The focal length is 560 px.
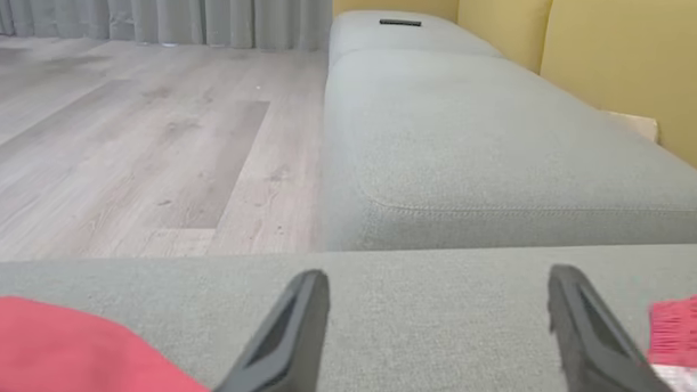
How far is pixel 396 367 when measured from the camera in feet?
1.027

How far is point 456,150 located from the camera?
758 mm

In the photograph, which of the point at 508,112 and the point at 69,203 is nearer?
the point at 508,112

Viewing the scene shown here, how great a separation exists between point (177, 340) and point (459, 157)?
483 millimetres

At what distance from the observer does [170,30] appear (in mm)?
3653

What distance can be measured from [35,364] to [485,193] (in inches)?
20.36

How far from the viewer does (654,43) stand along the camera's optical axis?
1.025m

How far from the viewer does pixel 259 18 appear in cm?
365.3

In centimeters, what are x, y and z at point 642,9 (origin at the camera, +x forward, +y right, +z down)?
(107.4, 59.3, -38.1)

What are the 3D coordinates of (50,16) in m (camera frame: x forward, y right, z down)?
(3.624, -1.737, -1.054)

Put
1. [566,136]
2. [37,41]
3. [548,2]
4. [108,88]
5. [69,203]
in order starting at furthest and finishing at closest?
[37,41] → [108,88] → [548,2] → [69,203] → [566,136]

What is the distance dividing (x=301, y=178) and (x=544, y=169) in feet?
3.228

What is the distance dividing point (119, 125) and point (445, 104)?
1.432 m

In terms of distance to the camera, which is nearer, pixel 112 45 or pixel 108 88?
pixel 108 88

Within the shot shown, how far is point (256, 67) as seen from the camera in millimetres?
3093

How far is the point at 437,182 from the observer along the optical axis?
685 millimetres

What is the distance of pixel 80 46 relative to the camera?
3.399 meters

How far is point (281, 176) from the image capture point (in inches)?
64.35

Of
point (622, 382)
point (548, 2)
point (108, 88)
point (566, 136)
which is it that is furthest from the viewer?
point (108, 88)

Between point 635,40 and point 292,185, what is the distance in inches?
36.47

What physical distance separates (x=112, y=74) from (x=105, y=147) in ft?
3.597

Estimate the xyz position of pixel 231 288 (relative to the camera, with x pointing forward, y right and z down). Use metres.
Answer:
(0.409, -0.082, 0.067)

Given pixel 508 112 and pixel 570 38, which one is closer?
pixel 508 112
